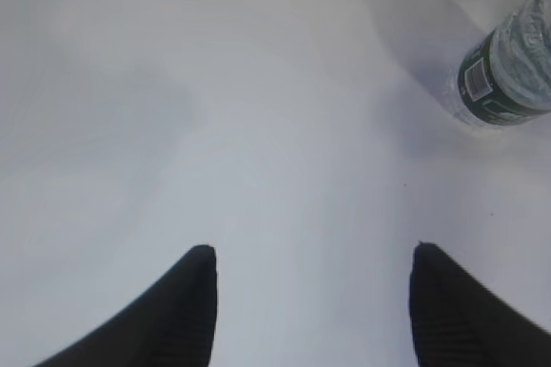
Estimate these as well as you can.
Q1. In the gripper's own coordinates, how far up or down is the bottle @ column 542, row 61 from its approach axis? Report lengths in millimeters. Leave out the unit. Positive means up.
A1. 34

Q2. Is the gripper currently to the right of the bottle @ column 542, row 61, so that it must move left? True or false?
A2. false

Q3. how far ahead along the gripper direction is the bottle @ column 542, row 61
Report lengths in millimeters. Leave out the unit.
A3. 130

